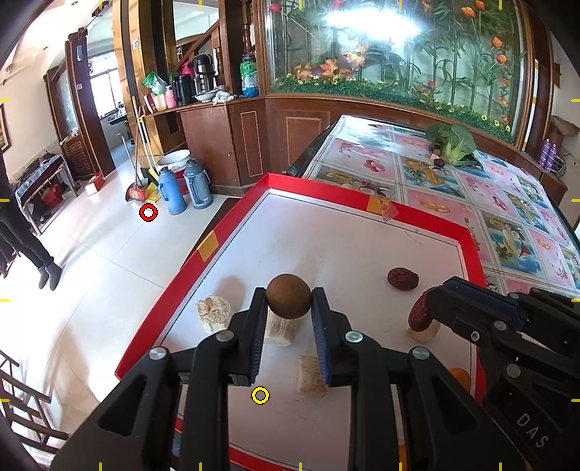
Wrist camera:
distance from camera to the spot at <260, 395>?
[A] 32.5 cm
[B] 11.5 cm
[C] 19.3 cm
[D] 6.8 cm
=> B
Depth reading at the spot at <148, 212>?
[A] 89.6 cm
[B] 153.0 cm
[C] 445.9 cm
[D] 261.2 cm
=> B
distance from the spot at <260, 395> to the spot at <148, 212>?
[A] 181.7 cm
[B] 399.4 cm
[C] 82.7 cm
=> A
